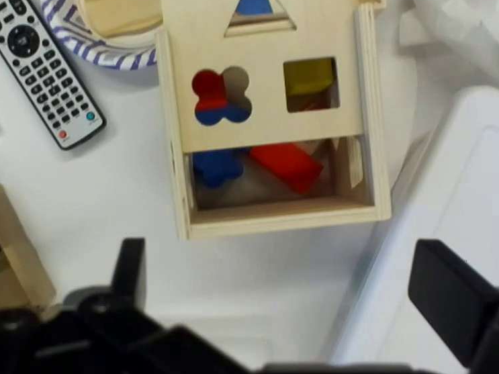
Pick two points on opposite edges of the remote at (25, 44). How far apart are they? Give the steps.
Real size ~ 4.9 cm
Edge pixels: (3, 58), (48, 30)
Size in pixels = sqrt((48 - 3)**2 + (58 - 30)**2) = 53 px
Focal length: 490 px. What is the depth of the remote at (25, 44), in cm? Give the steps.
Depth = focal length * real size / size in pixels = 490 * 4.9 / 53 = 45.3 cm
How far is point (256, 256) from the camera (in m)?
0.460
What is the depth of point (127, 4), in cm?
44.4
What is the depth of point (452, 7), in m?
0.383
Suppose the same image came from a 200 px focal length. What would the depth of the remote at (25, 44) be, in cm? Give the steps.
Depth = focal length * real size / size in pixels = 200 * 4.9 / 53 = 18.5 cm
